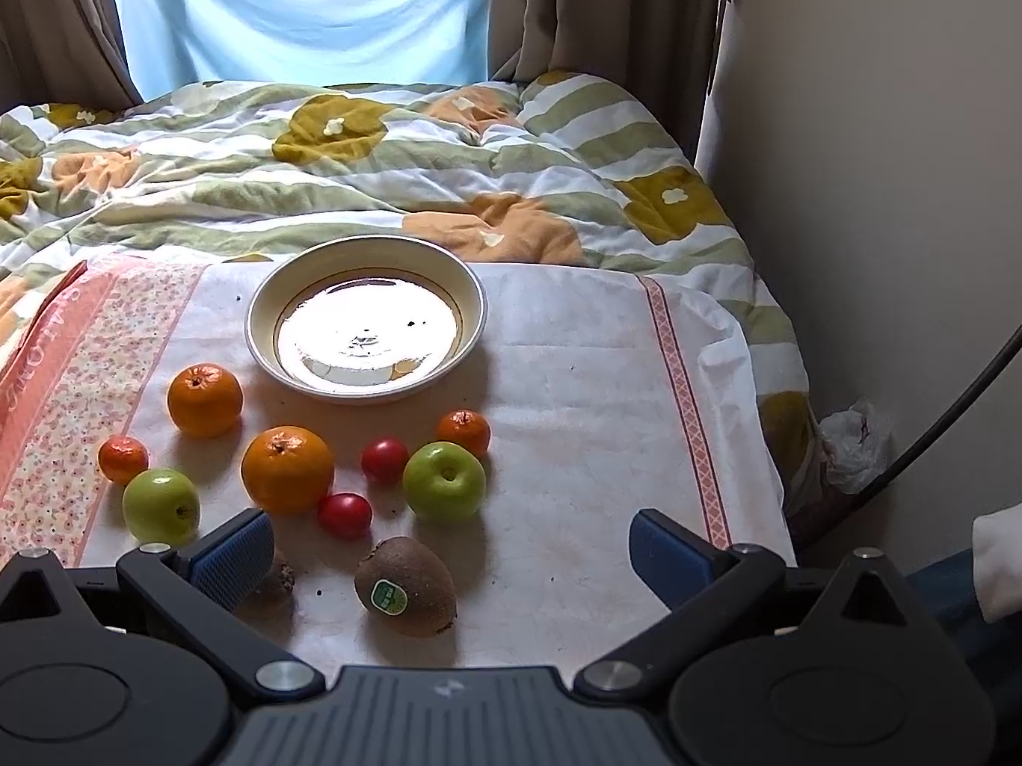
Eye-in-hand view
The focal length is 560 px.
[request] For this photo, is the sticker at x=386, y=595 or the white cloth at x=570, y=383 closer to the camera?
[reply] the sticker
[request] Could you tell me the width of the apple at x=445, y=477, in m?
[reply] 0.051 m
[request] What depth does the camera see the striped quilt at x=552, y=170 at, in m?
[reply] 0.948 m
